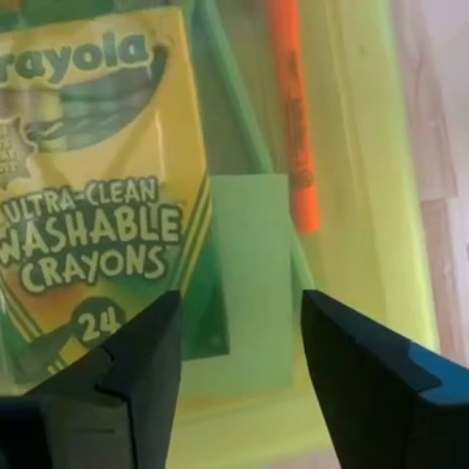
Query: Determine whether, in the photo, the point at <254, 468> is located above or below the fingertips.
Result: below
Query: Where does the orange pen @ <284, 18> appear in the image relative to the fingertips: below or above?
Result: above
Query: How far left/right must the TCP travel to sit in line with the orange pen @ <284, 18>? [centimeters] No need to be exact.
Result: 2 centimeters to the right
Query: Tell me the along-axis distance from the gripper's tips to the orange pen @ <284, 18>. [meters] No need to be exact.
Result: roughly 0.09 meters
